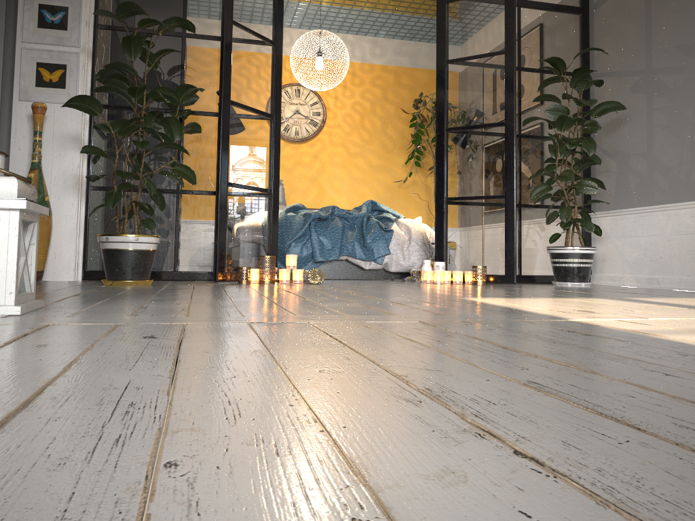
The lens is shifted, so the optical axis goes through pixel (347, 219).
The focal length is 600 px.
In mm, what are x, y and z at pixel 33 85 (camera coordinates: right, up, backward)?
(-2075, 888, -3969)

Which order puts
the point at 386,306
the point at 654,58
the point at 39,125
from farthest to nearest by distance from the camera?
1. the point at 654,58
2. the point at 39,125
3. the point at 386,306

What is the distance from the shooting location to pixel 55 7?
403 centimetres

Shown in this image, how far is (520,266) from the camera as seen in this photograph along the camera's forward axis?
490cm

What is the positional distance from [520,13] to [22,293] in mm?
4490

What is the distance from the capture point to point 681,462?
51 cm

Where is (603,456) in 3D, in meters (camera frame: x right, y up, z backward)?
(0.22, -0.21, -0.53)

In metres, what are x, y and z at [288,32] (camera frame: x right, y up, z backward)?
(-0.72, 2.28, -7.30)

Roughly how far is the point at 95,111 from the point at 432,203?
4903 mm

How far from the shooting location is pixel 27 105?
3961 mm

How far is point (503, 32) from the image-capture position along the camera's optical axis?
458cm

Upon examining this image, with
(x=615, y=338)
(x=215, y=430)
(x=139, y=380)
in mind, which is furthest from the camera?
(x=615, y=338)

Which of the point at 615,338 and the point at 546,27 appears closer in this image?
the point at 615,338

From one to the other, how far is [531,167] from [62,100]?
11.8ft

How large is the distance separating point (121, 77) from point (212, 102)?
2.27 ft

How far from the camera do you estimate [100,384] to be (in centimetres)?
80

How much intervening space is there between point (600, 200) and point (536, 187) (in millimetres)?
859

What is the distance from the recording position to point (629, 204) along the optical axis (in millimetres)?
4638

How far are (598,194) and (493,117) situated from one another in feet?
3.96

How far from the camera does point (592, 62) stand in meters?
5.14

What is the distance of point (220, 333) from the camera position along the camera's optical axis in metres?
1.32

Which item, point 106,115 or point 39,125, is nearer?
point 39,125

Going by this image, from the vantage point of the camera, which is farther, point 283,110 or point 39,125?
point 283,110
